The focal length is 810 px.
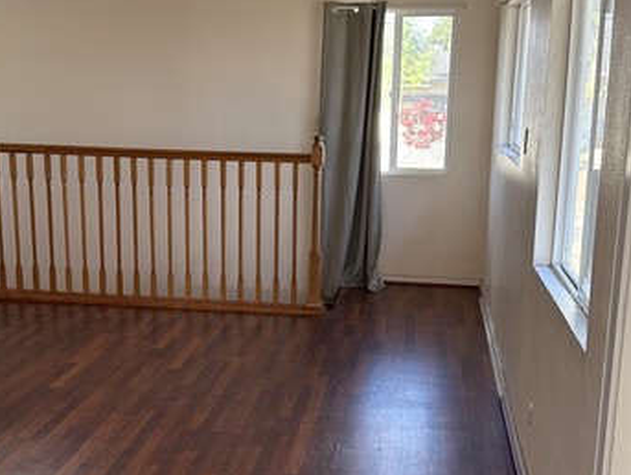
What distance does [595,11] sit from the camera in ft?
9.44

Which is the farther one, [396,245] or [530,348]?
[396,245]

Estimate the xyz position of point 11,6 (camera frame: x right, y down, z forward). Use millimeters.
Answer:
(-2383, -1808, 6342)

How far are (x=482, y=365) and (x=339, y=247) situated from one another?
1.82 m

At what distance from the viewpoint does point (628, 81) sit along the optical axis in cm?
183

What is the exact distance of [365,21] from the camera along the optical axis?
586 centimetres

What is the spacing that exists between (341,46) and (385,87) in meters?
0.49

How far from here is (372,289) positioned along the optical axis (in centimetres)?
610

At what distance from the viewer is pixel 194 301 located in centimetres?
543

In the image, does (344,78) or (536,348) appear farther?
(344,78)

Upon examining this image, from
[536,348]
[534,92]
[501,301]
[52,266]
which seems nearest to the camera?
[536,348]

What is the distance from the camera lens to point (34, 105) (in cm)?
649

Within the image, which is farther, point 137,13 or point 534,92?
point 137,13

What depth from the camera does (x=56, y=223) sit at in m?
6.62

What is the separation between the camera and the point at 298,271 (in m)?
6.34

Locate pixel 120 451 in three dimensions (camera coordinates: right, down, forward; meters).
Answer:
(-0.80, 0.88, 3.25)

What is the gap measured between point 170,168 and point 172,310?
0.95 meters

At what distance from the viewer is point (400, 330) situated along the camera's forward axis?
5103 mm

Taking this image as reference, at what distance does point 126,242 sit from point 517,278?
12.5ft

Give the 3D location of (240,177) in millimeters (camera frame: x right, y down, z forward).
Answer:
(-495, -389, 5288)

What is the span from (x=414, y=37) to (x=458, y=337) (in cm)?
239

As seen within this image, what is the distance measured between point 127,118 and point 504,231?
330 cm

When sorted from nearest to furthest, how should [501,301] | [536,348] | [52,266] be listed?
[536,348]
[501,301]
[52,266]
